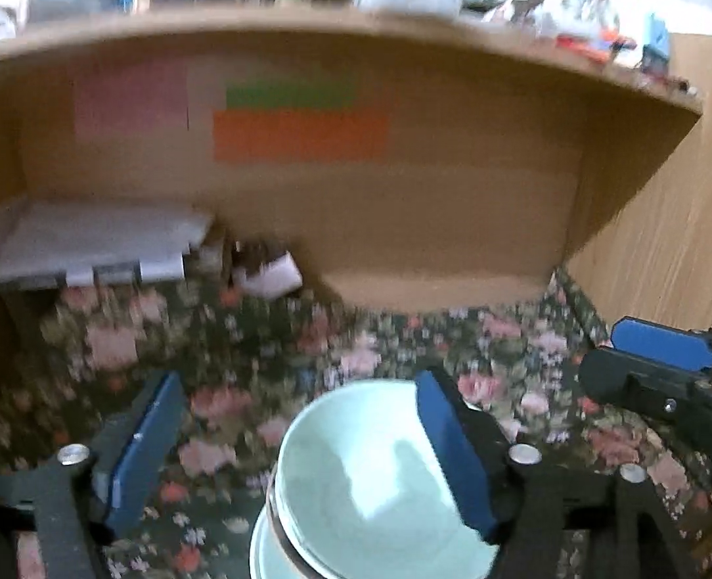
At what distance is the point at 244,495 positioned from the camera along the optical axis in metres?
0.271

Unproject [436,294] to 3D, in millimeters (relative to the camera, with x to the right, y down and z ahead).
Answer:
(116, 7, 574)

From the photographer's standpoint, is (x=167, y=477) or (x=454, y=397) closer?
(x=454, y=397)

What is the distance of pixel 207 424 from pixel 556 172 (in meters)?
0.558

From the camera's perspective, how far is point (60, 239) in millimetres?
315

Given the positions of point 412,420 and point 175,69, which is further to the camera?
point 175,69

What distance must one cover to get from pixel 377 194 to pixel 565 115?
1.023 feet

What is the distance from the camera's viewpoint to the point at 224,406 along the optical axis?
35.8cm

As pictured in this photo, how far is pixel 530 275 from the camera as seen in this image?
0.599 metres

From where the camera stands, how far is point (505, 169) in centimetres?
51.1

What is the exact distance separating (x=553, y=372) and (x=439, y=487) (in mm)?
283

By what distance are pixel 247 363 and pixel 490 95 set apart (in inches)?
17.43

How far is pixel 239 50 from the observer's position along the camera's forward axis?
1.231 feet

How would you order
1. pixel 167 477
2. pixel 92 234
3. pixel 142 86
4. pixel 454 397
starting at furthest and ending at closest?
pixel 142 86 > pixel 92 234 > pixel 167 477 > pixel 454 397

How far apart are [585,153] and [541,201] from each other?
4.24 inches

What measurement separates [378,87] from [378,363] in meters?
0.316

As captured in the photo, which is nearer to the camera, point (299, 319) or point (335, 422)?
point (335, 422)

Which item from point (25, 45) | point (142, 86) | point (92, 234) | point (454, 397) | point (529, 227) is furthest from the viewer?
point (529, 227)

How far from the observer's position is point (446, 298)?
1.906 feet

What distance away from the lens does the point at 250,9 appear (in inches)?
7.55

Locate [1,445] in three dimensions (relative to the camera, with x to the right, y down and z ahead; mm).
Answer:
(-278, 134, 212)

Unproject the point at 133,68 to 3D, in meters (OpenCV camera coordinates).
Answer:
(-0.244, -0.249, 0.352)

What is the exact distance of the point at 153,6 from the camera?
182 millimetres
